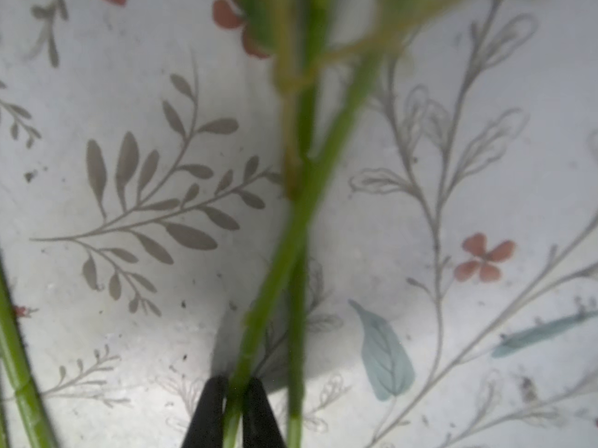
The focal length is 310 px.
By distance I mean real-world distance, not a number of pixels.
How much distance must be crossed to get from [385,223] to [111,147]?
0.230 ft

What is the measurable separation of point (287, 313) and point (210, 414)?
3.1cm

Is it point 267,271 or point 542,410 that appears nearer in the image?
point 267,271

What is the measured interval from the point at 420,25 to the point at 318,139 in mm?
29

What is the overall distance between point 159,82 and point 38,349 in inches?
3.33

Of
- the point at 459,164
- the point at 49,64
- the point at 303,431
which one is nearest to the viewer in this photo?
the point at 49,64

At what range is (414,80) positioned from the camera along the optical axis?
0.074m

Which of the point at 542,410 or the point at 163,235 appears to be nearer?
the point at 163,235

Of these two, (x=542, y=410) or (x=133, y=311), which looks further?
(x=542, y=410)

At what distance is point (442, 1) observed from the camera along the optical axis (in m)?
0.070

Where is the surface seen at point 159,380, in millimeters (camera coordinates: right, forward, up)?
(-44, 91, -46)

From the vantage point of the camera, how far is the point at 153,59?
63 millimetres

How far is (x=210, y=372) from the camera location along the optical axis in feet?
0.302

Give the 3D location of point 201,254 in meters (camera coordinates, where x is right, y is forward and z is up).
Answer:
(-0.026, 0.080, -0.008)

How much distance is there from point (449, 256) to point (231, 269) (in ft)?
0.185

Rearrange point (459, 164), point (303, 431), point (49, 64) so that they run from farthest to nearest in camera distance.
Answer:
point (303, 431) > point (459, 164) > point (49, 64)

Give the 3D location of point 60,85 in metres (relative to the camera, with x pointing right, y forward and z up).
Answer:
(-0.055, 0.061, 0.030)

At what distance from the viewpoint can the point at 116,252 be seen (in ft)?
0.249

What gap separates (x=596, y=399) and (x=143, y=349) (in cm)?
13.3

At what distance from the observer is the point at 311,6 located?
6.6 centimetres

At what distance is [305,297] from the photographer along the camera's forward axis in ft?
0.288

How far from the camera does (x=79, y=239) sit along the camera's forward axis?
0.073m

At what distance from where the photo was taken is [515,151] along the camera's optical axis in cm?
8.2
